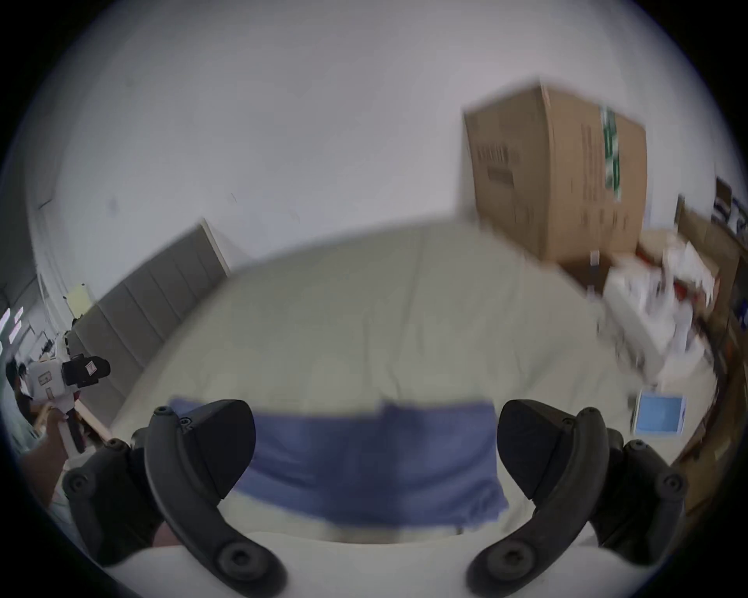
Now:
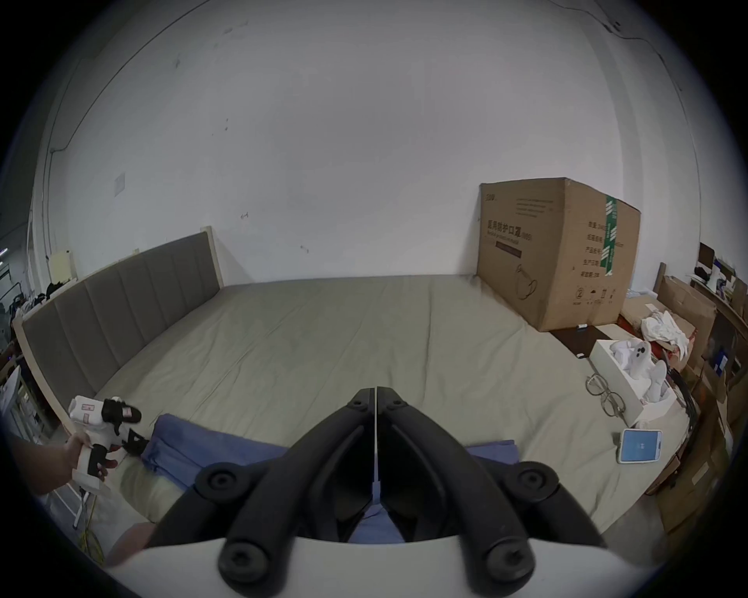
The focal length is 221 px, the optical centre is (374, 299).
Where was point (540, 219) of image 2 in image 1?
[525, 136]
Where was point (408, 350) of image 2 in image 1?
[390, 300]
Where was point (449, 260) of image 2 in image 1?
[445, 198]
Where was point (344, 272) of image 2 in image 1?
[337, 230]
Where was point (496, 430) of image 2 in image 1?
[477, 385]
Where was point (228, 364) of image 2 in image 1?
[228, 343]
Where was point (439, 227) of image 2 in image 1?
[425, 165]
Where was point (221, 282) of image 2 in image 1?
[225, 266]
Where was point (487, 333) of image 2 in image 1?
[480, 271]
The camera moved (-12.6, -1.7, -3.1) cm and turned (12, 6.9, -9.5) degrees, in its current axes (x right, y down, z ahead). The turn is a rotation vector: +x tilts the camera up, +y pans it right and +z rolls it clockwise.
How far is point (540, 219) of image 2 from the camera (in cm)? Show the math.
In image 1: (525, 136)
Lens distortion: too large to triangulate
Depth by eye: about 56.1 cm
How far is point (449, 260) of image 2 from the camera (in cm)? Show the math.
In image 1: (445, 198)
Lens distortion: too large to triangulate
Depth by eye: about 112.5 cm
